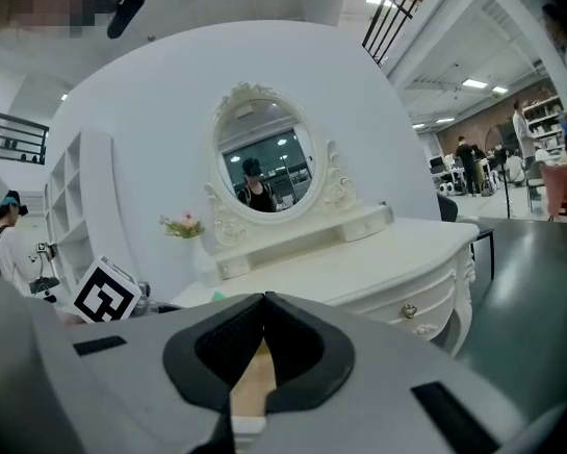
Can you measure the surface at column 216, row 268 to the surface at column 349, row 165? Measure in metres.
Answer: 0.689 m
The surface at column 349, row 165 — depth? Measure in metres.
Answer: 0.648 m
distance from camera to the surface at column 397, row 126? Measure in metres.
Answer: 0.644 m
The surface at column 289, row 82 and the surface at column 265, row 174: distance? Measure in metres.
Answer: 0.490 m
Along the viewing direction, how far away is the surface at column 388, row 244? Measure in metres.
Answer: 0.429 m
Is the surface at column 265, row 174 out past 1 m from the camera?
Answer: no
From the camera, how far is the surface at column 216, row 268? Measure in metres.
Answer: 0.535 m
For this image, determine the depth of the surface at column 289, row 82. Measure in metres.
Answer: 0.600 m
